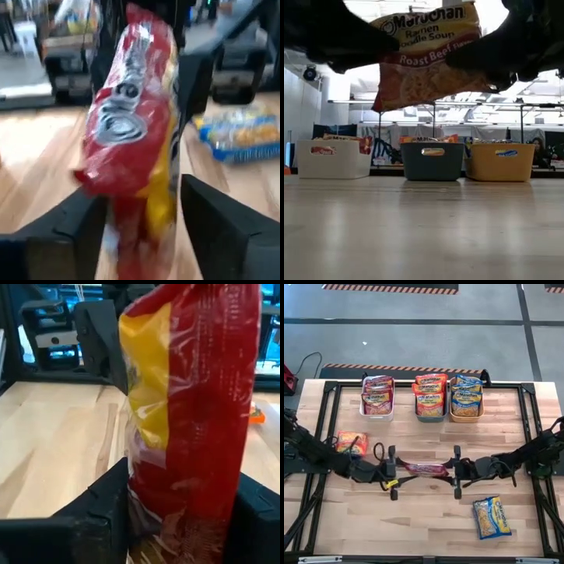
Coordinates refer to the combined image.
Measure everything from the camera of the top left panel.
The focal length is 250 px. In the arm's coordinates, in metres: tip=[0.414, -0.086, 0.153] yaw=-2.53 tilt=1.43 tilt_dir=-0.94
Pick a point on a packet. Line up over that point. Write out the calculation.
Packet: pixel (131, 133)
Spot straight below the gripper: (147, 186)
Error right in the picture ≈ -0.004 m
Error up in the picture ≈ -0.022 m, ignoring height (the point only appears above the landing spot because of the viewpoint)
Picture right, in the arm's axes = (cos(yaw), sin(yaw)) = (cos(-2.53), sin(-2.53)) = (-0.819, -0.574)
Picture up, in the arm's axes = (-sin(yaw), cos(yaw)) = (0.574, -0.819)
Move = error right · picture right + error up · picture up = -0.004 · (-0.819, -0.574) + (-0.022) · (0.574, -0.819) = (-0.009, 0.020) m
Goal = tip + move = (0.414, -0.086) + (-0.009, 0.020) = (0.405, -0.066) m
Distance to move = √((-0.009)² + 0.020²) = 0.022 m
Lined up already (within 0.02 m)? 0.022 ≥ 0.02, so no
